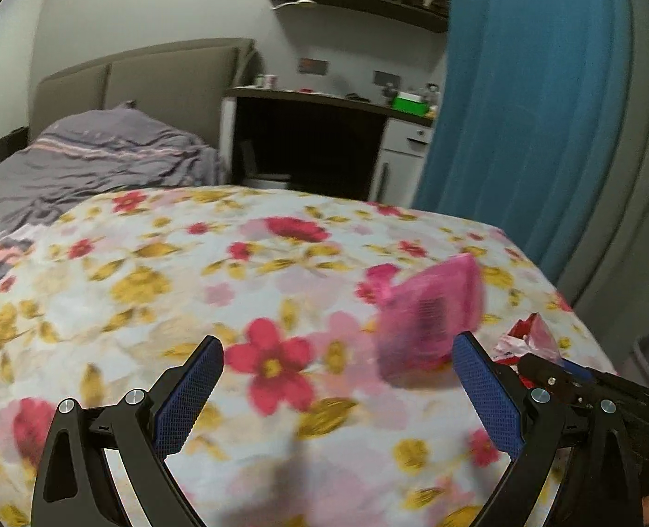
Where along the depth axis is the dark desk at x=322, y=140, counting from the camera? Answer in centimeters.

130.0 cm.

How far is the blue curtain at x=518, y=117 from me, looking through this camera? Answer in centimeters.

57.5 cm.

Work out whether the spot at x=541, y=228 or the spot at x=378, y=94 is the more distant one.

The spot at x=378, y=94.

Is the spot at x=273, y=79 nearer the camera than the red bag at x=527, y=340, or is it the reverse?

The red bag at x=527, y=340.

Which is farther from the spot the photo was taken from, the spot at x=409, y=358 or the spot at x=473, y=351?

The spot at x=409, y=358.

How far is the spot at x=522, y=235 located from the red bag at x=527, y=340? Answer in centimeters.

55.1 cm.

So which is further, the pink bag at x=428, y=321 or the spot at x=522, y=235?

The spot at x=522, y=235.

